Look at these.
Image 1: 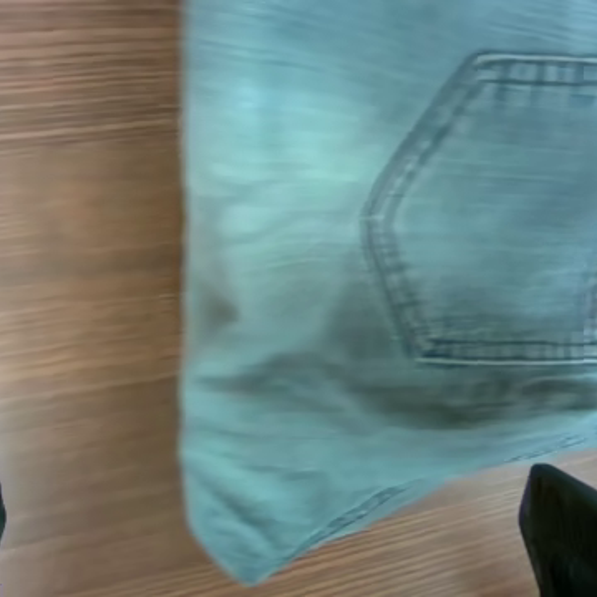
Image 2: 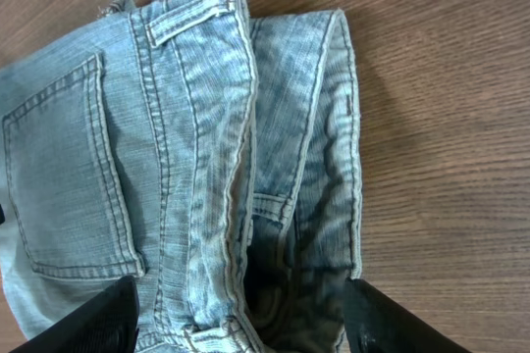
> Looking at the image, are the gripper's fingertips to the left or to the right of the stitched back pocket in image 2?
right
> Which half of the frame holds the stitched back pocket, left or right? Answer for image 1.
right
